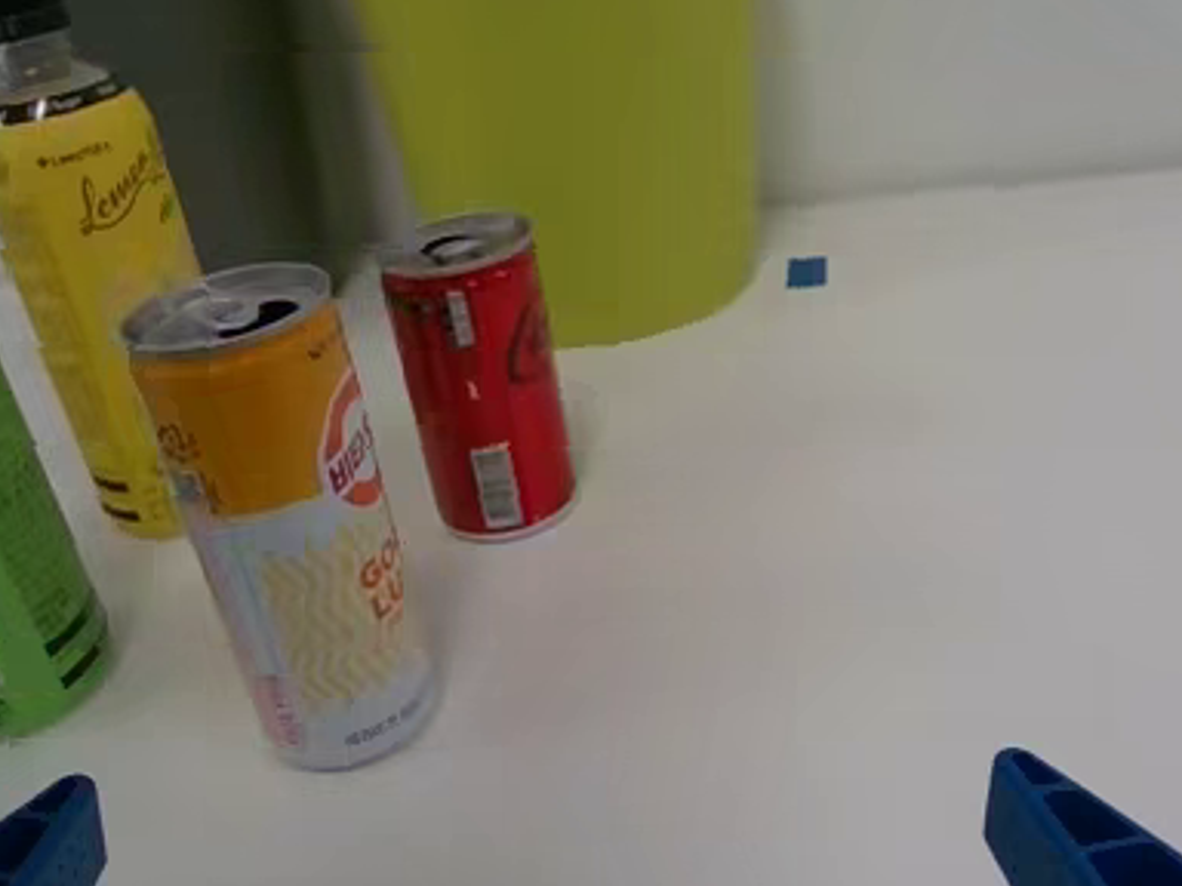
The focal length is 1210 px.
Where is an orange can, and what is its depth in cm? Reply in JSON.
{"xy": [297, 521], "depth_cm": 29.9}
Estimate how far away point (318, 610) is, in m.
0.312
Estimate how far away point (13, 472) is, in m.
0.354
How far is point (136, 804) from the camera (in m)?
0.341
